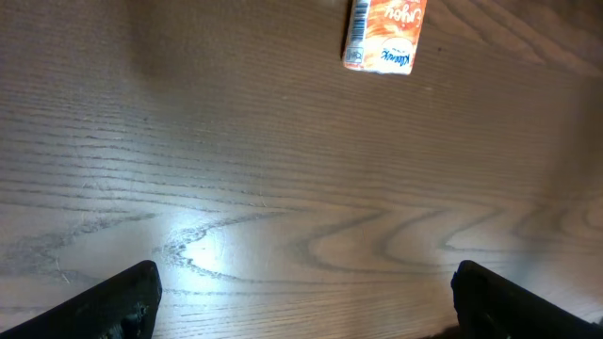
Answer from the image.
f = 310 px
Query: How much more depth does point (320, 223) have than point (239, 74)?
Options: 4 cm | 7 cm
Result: 7 cm
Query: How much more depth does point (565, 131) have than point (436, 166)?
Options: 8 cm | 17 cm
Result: 8 cm
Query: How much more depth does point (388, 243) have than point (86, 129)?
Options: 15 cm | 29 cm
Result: 15 cm
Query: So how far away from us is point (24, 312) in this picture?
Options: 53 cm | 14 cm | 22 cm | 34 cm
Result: 22 cm
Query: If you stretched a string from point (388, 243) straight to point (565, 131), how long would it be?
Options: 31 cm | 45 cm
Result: 31 cm
